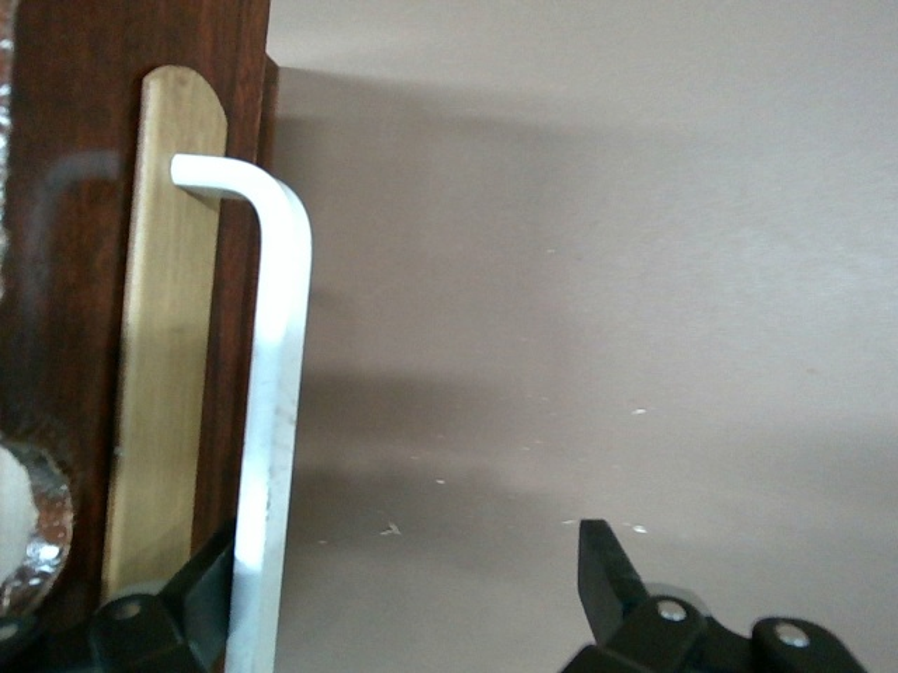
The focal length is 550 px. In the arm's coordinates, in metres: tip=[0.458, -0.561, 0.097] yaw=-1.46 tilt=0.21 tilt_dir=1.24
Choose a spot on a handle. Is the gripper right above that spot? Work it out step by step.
Handle: at (274, 407)
Where the gripper would land: (473, 468)
Gap right in the picture ≈ -0.020 m
Gap up in the picture ≈ 0.048 m
Picture right, in the arm's axes = (cos(yaw), sin(yaw)) = (cos(-1.46), sin(-1.46)) = (0.111, -0.994)
Picture up, in the arm's axes = (-sin(yaw), cos(yaw)) = (0.994, 0.111)
Move = gap right × picture right + gap up × picture up = -0.020 × (0.111, -0.994) + 0.048 × (0.994, 0.111) = (0.045, 0.025) m
Goal = tip + move = (0.458, -0.561) + (0.045, 0.025) = (0.503, -0.536) m
Distance to move = √(0.045² + 0.025²) = 0.051 m
Lined up (within 0.02 m)? 0.051 ≥ 0.02, so no
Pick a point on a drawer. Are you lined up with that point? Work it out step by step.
Drawer: at (162, 323)
Where the gripper would land: (473, 468)
Gap right in the picture ≈ -0.055 m
Gap up in the picture ≈ 0.068 m
Picture right, in the arm's axes = (cos(yaw), sin(yaw)) = (cos(-1.46), sin(-1.46)) = (0.111, -0.994)
Picture up, in the arm's axes = (-sin(yaw), cos(yaw)) = (0.994, 0.111)
Move = gap right × picture right + gap up × picture up = -0.055 × (0.111, -0.994) + 0.068 × (0.994, 0.111) = (0.061, 0.062) m
Goal = tip + move = (0.458, -0.561) + (0.061, 0.062) = (0.519, -0.499) m
Distance to move = √(0.061² + 0.062²) = 0.087 m
Lined up (within 0.02 m)? 0.087 ≥ 0.02, so no
